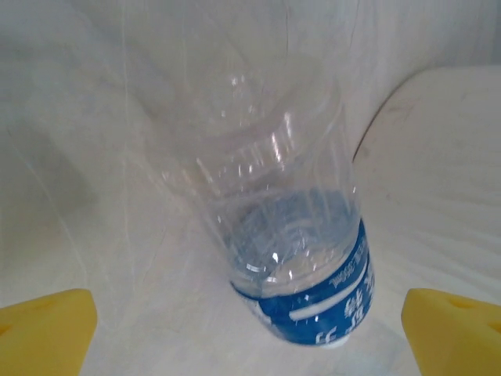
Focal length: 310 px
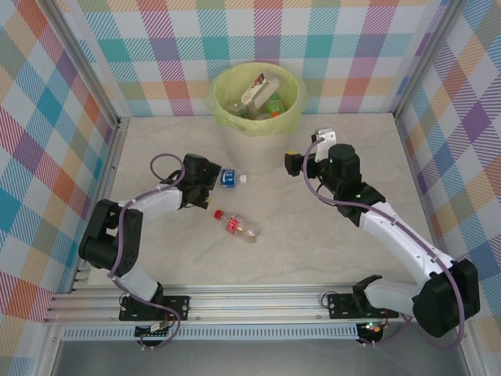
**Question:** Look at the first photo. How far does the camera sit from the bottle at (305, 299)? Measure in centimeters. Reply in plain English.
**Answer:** The camera sees the bottle at (305, 299) at a depth of 11.7 cm.

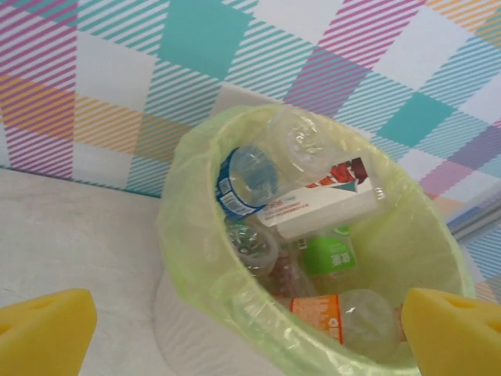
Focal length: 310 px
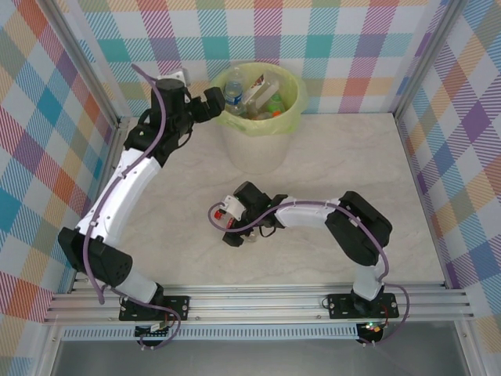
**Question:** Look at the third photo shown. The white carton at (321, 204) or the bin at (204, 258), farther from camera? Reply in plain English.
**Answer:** Comparing how far the white carton at (321, 204) and the bin at (204, 258) are from the camera, the farther is the white carton.

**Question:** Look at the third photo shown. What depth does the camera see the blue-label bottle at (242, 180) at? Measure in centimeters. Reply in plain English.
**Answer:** From the lens, the blue-label bottle at (242, 180) is about 27.7 cm away.

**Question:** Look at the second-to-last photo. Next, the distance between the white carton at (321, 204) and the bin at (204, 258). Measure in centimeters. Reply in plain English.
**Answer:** The straight-line distance between the white carton at (321, 204) and the bin at (204, 258) is 15.3 cm.

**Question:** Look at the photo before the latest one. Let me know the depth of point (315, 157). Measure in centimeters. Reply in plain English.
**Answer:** The depth at point (315, 157) is 25.8 cm.

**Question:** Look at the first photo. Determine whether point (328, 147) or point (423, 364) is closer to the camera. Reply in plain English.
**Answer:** For point (328, 147) versus point (423, 364), closer to the camera is point (423, 364).

